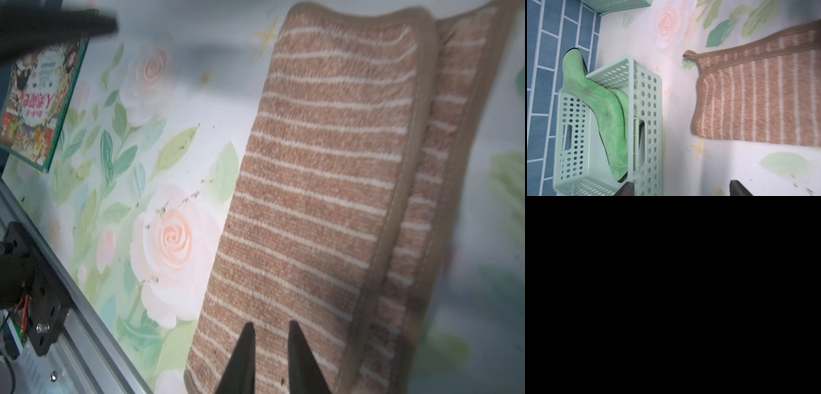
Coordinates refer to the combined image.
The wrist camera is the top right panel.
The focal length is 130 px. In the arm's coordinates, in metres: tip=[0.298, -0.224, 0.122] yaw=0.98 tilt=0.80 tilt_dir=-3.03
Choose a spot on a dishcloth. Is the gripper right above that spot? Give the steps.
Dishcloth: at (781, 97)
Spot straight below the gripper: (726, 150)
Gap right in the picture ≈ 0.069 m
Gap up in the picture ≈ 0.067 m
Picture right, in the arm's axes = (cos(yaw), sin(yaw)) = (cos(0.98), sin(0.98)) = (0.557, 0.830)
Picture up, in the arm's axes = (-sin(yaw), cos(yaw)) = (-0.830, 0.557)
Move = gap right × picture right + gap up × picture up = 0.069 × (0.557, 0.830) + 0.067 × (-0.830, 0.557) = (-0.017, 0.095) m
New position = tip + move = (0.298, -0.224) + (-0.017, 0.095) = (0.281, -0.129) m
Length of the move = √((-0.017)² + 0.095²) = 0.097 m
Lined up (within 0.02 m)? 0.097 ≥ 0.02, so no
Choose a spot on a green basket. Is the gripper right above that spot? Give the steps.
Green basket: at (648, 110)
Spot straight below the gripper: (726, 150)
Gap right in the picture ≈ -0.115 m
Gap up in the picture ≈ 0.058 m
Picture right, in the arm's axes = (cos(yaw), sin(yaw)) = (cos(0.98), sin(0.98)) = (0.557, 0.830)
Picture up, in the arm's axes = (-sin(yaw), cos(yaw)) = (-0.830, 0.557)
Move = gap right × picture right + gap up × picture up = -0.115 × (0.557, 0.830) + 0.058 × (-0.830, 0.557) = (-0.112, -0.063) m
New position = tip + move = (0.298, -0.224) + (-0.112, -0.063) = (0.186, -0.287) m
Length of the move = √((-0.112)² + (-0.063)²) = 0.129 m
Lined up (within 0.02 m)? 0.129 ≥ 0.02, so no
